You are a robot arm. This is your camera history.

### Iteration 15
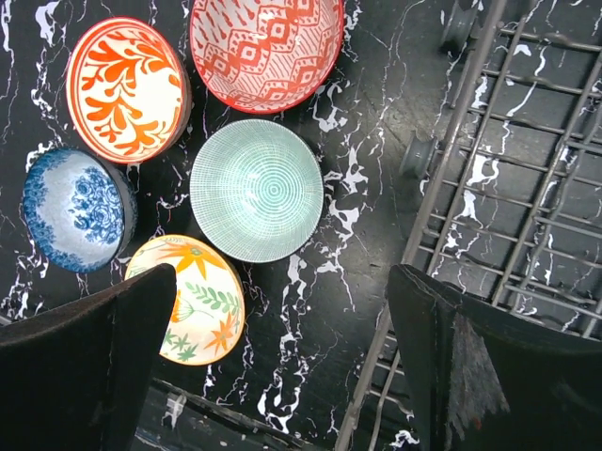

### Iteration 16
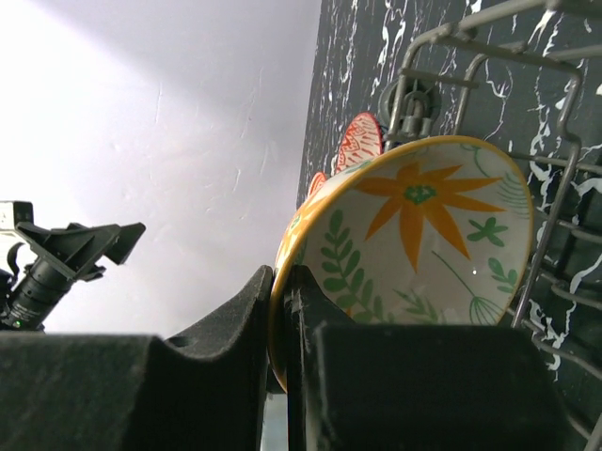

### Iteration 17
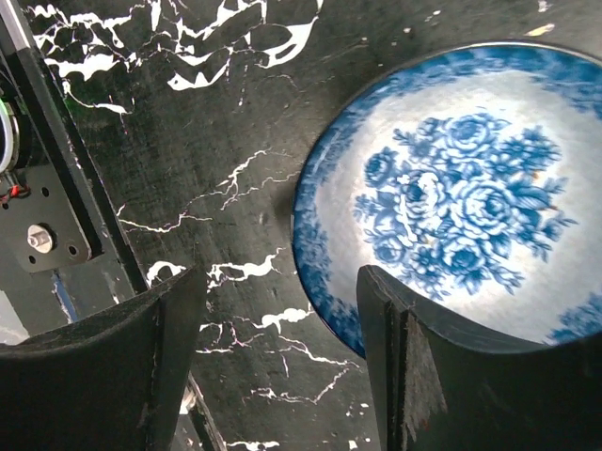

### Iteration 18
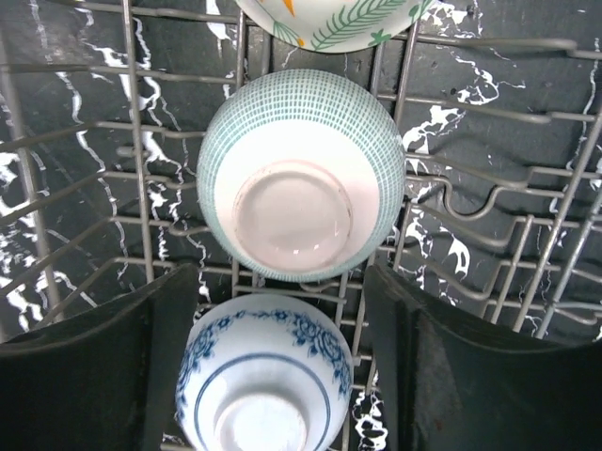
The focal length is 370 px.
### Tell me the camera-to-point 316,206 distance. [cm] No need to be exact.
15 cm.

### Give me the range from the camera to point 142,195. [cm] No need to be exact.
22 cm.

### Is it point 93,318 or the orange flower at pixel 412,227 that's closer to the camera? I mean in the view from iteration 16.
The orange flower at pixel 412,227.

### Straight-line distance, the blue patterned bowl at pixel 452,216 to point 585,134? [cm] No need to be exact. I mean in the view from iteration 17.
6 cm.

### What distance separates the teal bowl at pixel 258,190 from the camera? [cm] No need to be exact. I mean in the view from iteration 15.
32 cm.

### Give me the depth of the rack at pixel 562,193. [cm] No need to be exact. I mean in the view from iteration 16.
19 cm.

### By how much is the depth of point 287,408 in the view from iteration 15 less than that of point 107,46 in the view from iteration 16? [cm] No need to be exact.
36 cm.

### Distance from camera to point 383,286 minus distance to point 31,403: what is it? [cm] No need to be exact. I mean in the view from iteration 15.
26 cm.

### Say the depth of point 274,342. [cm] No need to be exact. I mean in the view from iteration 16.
12 cm.

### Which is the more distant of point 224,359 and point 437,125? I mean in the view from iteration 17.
Point 224,359.

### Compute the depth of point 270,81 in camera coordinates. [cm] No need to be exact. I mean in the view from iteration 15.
31 cm.

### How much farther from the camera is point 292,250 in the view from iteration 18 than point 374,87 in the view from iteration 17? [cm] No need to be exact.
5 cm.

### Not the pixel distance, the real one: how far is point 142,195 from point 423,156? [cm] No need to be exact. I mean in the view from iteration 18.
16 cm.

